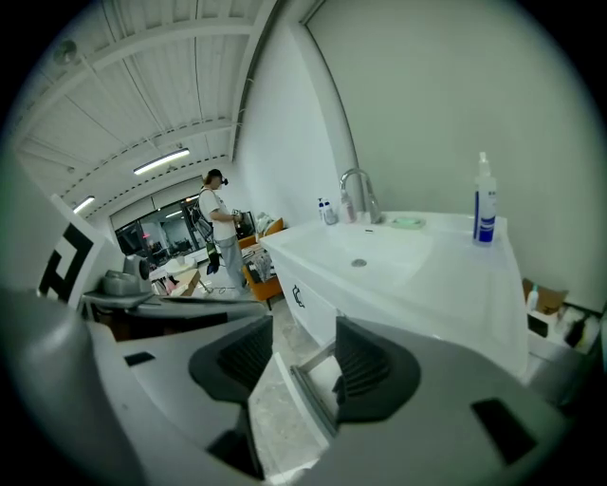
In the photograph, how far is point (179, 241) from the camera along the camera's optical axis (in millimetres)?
3554

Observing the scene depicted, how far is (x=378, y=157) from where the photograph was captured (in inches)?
27.22

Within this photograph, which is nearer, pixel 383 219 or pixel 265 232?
pixel 383 219

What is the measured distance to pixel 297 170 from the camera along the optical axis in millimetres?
1139

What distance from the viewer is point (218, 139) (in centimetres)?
254.6

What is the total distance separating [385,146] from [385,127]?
0.104 m

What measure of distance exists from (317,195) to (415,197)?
0.654 meters

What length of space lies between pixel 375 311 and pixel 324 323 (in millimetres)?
386

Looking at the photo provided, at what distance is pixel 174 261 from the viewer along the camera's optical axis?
3248 mm

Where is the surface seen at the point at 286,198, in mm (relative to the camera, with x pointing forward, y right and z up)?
(1509, -196, 508)

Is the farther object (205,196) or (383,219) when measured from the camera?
(205,196)

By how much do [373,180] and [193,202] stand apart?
4.765m

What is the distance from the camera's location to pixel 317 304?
1.661ft

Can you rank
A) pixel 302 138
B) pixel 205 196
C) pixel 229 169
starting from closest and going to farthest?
pixel 302 138 → pixel 205 196 → pixel 229 169

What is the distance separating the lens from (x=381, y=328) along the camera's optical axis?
188mm

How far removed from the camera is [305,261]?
39.7 cm

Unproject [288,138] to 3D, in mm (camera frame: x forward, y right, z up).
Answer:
(1058, -139, 921)

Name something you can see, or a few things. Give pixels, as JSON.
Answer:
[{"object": "blue-and-white spray bottle", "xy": [485, 211]}]
